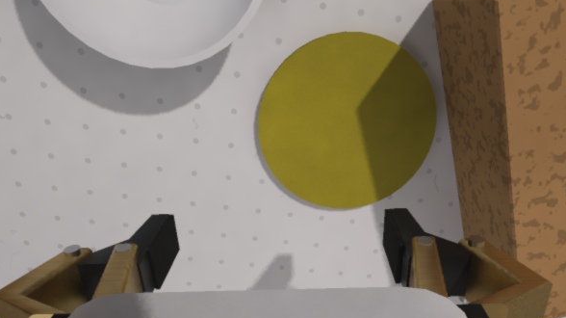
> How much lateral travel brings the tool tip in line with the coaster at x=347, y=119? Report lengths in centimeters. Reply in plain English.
Lining my fingers up with the coaster at x=347, y=119 takes a sideways move of 2.9cm right.
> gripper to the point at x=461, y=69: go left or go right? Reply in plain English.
The side of the gripper that the point at x=461, y=69 is on is the right.
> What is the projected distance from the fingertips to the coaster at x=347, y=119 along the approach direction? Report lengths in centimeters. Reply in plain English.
The along-axis distance from the fingertips to the coaster at x=347, y=119 works out to 6.3cm.
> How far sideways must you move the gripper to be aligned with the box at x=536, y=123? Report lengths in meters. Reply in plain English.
The side offset from the fingertips to the box at x=536, y=123 works out to 0.089m right.
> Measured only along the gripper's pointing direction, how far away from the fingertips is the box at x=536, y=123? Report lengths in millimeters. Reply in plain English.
The remaining forward travel before the fingers are even with the box at x=536, y=123 is 9mm.
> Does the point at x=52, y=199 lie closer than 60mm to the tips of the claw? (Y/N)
N
